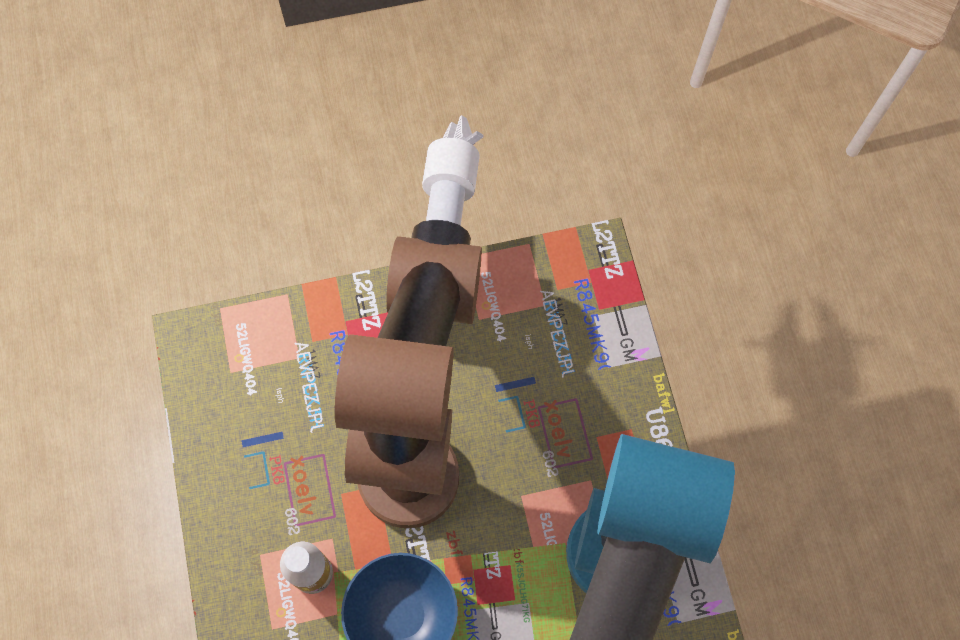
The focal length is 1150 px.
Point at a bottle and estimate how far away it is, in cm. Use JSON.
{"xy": [306, 567], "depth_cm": 138.4}
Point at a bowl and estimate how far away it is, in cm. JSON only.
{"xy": [399, 601], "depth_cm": 149.9}
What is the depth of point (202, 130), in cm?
258.1
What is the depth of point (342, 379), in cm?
119.4
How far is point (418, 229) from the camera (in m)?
1.526
